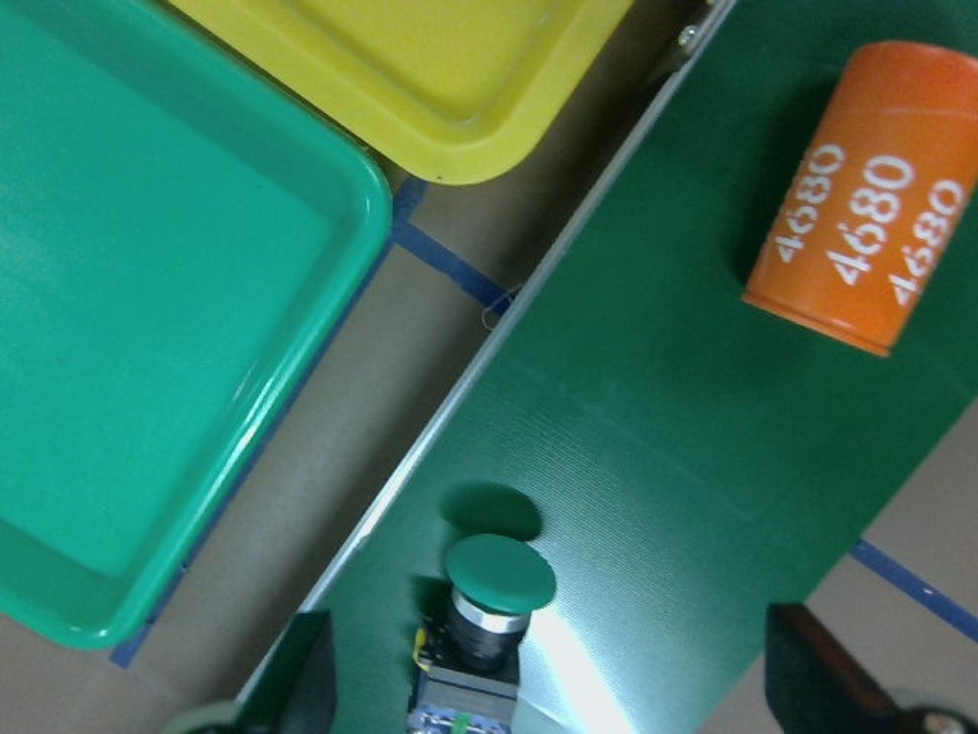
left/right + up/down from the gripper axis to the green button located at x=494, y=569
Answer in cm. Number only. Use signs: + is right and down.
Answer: [-1.1, 2.4]
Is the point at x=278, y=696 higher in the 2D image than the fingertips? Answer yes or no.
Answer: no
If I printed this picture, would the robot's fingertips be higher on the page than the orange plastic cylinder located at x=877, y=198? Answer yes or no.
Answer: no
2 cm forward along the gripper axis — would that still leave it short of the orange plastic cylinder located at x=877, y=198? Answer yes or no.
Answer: yes
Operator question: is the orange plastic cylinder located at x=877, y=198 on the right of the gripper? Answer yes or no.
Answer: yes
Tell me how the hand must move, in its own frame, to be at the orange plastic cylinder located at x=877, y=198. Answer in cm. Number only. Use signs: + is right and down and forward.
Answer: [9.5, -10.0, 4.9]
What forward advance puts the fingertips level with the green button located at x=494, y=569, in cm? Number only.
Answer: 8.9
